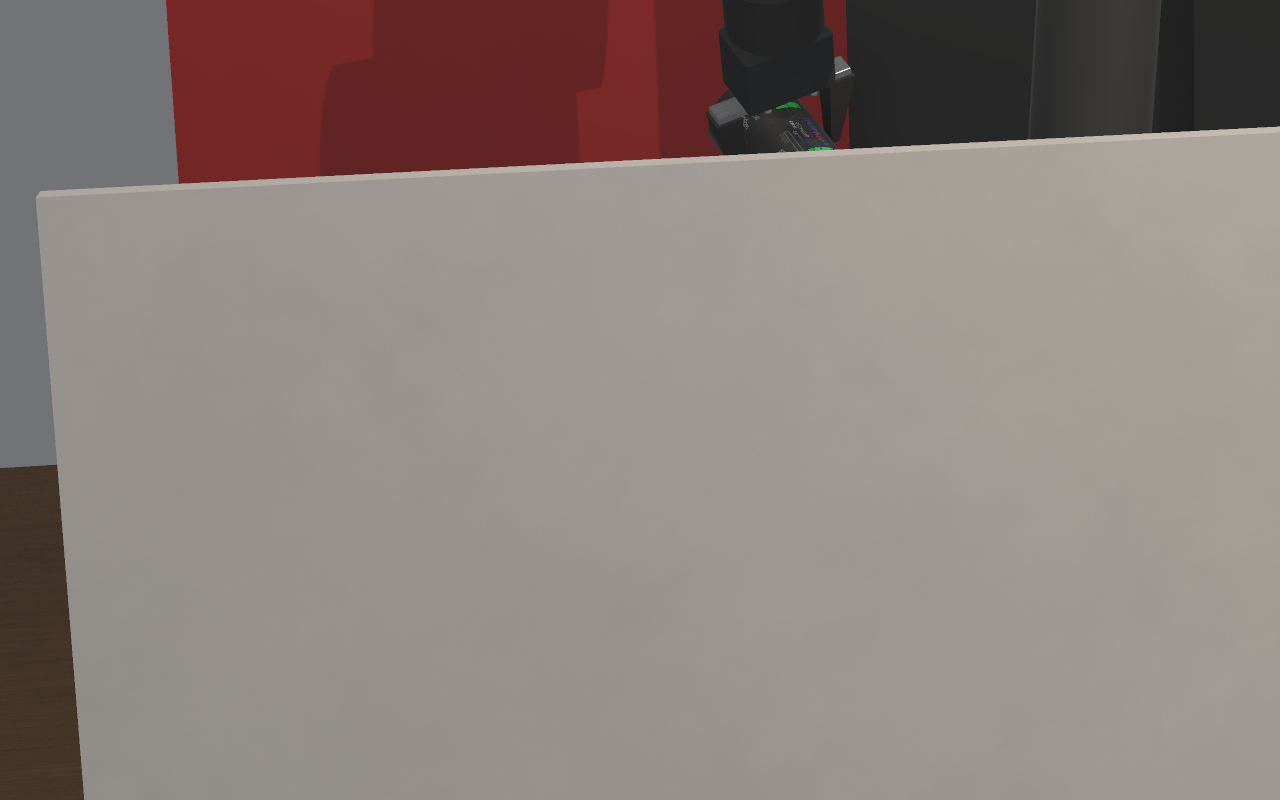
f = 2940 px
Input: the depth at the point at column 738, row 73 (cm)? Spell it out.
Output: one hundred ninety-one centimetres
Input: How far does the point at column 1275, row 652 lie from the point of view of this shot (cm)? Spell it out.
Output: one hundred twenty-three centimetres
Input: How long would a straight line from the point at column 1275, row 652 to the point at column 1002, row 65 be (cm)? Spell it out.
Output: eighty-one centimetres
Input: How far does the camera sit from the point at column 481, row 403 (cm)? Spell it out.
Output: one hundred seventeen centimetres
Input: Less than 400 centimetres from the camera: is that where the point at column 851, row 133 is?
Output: yes
